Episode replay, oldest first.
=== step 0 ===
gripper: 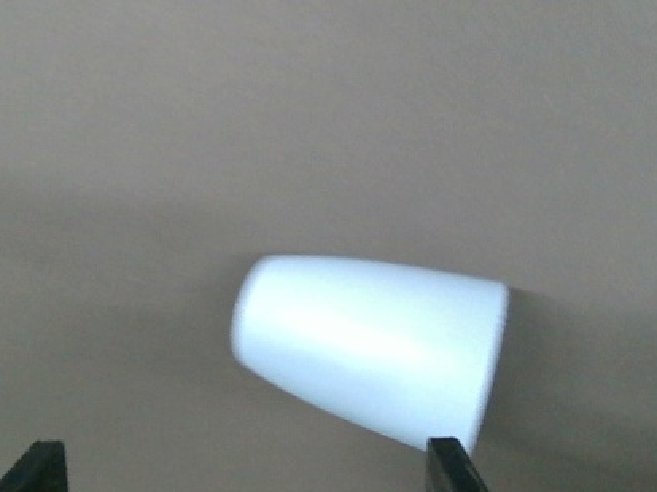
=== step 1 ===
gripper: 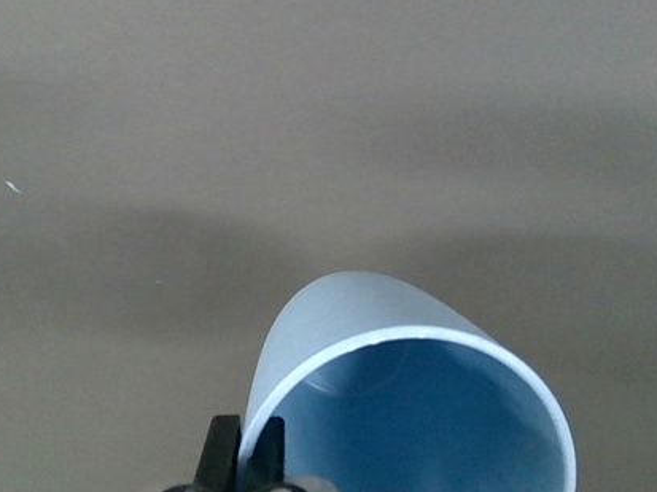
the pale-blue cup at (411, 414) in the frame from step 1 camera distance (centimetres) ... 22.3
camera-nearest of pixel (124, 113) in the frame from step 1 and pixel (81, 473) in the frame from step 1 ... pixel (124, 113) in the frame from step 1
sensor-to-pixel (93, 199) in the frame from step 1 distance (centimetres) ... 32.0
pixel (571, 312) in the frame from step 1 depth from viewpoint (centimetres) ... 34.3
